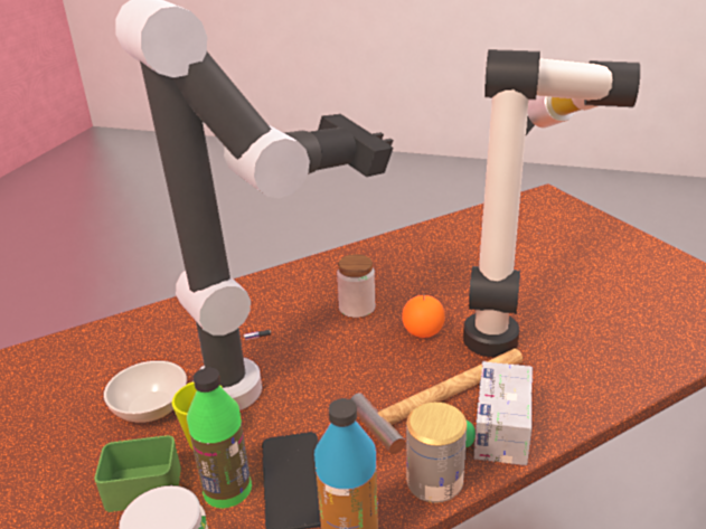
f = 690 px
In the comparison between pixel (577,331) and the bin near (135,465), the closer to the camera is the bin near (135,465).
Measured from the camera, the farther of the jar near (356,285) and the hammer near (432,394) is the jar.
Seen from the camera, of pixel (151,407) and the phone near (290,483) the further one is pixel (151,407).
